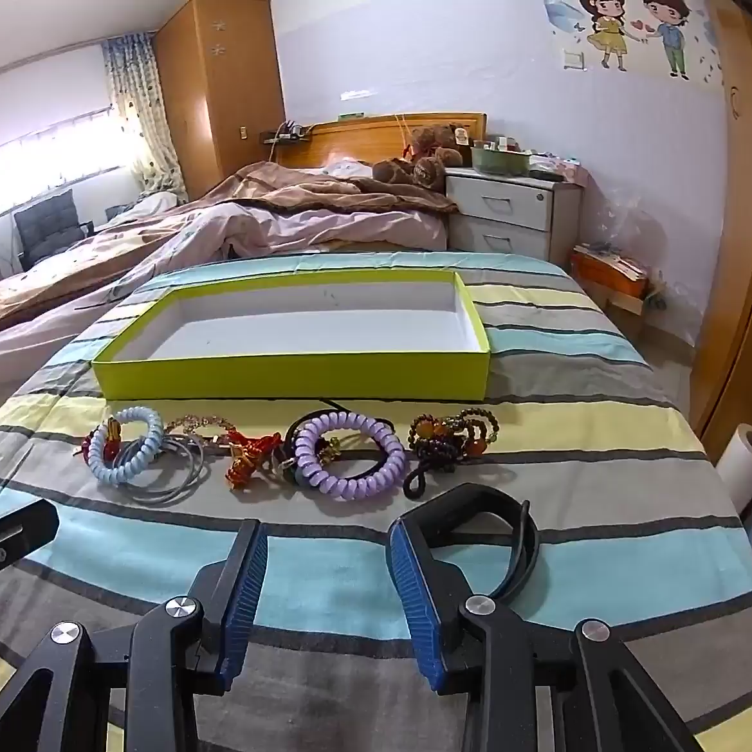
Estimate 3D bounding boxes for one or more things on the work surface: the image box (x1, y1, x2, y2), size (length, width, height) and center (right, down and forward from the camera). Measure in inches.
brown beaded bracelet: [403, 408, 500, 499], [2.8, 1.1, 1.0], [1.6, 1.1, 7.7] in
red string bracelet: [226, 429, 282, 490], [1.0, 0.9, 0.7], [-2.4, 1.7, 7.3] in

